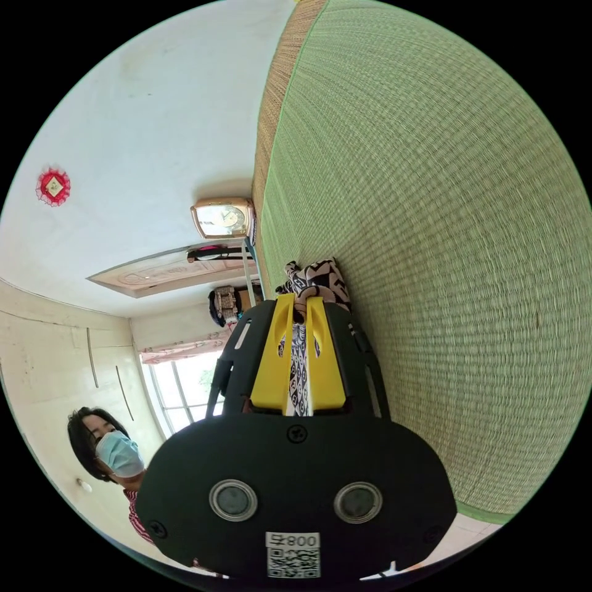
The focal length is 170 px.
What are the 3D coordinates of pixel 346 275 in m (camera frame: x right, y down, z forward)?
(0.069, -0.034, 0.242)

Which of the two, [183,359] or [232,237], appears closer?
[232,237]

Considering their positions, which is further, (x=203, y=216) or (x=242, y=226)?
(x=242, y=226)

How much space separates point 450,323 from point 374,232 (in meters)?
0.120

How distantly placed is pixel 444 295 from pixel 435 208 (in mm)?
69

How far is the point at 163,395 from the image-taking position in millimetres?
2778

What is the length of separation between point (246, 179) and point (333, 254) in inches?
35.74

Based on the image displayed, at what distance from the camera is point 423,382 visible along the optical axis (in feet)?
0.430

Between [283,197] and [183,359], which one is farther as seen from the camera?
[183,359]

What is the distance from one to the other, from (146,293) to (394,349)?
2.893 m

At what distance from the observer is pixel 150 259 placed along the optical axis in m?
1.233

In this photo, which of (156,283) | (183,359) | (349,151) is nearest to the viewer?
(349,151)

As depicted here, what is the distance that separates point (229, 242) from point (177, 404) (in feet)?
12.509

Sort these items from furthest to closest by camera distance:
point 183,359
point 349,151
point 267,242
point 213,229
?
point 183,359, point 213,229, point 267,242, point 349,151

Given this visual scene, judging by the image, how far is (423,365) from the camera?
132mm

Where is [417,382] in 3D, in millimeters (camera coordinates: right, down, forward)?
(121, 83, 138)

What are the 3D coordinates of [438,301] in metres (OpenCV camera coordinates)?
(0.115, 0.001, 0.114)

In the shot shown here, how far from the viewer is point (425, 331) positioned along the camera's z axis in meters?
0.130

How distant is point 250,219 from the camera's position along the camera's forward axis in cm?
103.4

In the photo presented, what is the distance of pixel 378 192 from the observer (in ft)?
0.482

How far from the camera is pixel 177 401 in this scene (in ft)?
9.381

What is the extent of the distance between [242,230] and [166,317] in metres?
2.849

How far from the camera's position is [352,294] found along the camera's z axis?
23.7 centimetres
